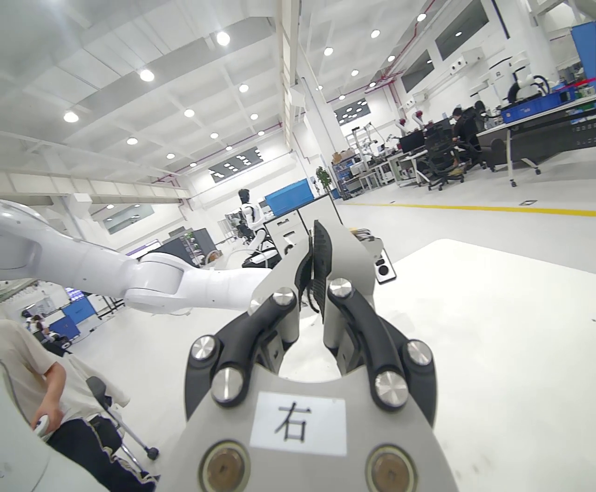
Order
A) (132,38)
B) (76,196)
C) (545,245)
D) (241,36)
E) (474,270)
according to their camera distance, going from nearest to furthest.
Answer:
(474,270)
(545,245)
(132,38)
(241,36)
(76,196)

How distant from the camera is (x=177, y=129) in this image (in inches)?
192.55

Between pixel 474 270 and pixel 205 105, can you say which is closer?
pixel 474 270

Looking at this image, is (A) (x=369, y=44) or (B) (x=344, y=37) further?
(A) (x=369, y=44)

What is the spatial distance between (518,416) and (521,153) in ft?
10.715

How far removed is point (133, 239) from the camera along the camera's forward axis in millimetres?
5951

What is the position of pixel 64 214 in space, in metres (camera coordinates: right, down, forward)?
(-5.029, -0.445, 4.237)

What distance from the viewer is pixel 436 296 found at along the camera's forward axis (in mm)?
447

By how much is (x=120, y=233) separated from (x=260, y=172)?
14.137ft

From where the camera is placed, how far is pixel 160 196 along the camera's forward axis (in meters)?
6.305

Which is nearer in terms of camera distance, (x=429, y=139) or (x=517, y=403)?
(x=517, y=403)

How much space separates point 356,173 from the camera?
633.2 centimetres

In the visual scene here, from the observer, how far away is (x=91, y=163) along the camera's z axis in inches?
171.80

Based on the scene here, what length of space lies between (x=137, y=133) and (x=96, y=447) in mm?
5341

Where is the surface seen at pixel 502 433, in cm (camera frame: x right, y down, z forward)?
(20.8, 20.6, 20.3)

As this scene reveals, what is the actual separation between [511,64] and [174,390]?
5.371 meters

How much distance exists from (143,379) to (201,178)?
219.70 inches

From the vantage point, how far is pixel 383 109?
260.95 inches

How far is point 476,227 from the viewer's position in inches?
80.90

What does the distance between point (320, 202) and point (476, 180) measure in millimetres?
2699

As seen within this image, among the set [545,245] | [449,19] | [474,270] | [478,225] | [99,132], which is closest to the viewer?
[474,270]

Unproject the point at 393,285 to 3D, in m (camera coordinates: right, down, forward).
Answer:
(0.231, 0.126, 0.555)

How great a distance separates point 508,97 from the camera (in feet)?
8.943
